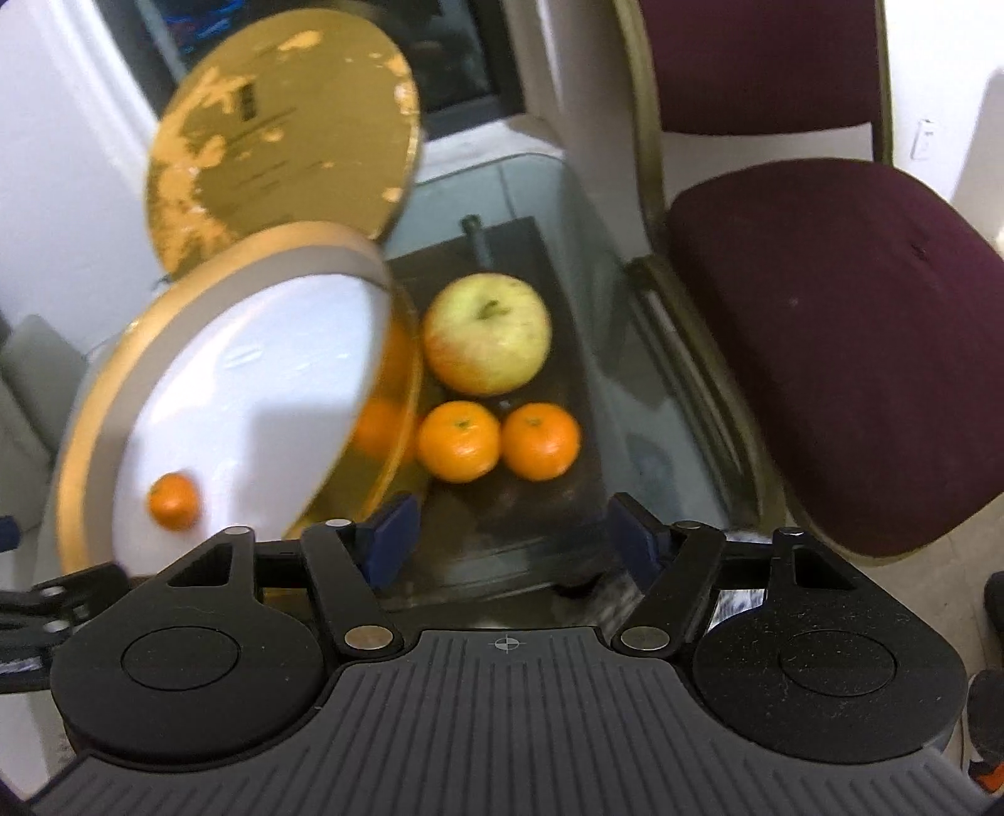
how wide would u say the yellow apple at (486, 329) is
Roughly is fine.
77mm
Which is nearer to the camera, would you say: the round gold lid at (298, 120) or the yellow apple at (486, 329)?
The yellow apple
